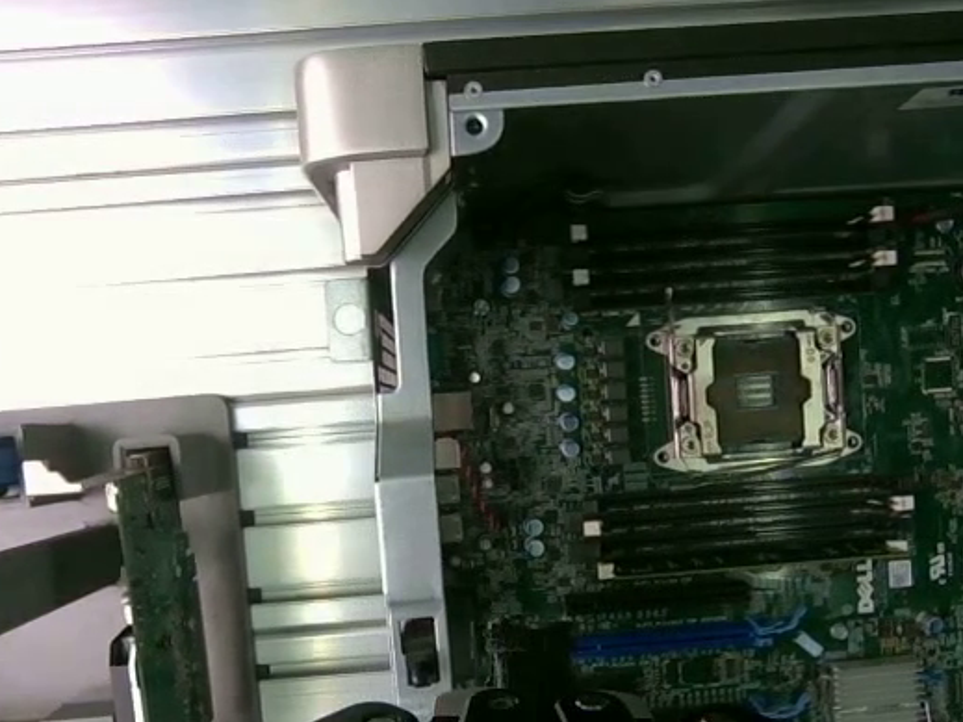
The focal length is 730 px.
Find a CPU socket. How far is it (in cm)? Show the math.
Pixel: (754, 377)
Endpoints: (670, 395), (840, 384)
Span in pixels = √((840 − 670)² + (395 − 384)²) = 170 px
Real span ≈ 8.3 cm
Depth = focal length × real span ÷ span in pixels = 730 × 8.3 ÷ 170 = 35.6 cm
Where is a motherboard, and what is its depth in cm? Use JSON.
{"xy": [737, 433], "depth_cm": 34.9}
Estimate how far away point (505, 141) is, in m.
0.214
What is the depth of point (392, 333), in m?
0.216
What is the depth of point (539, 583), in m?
0.352
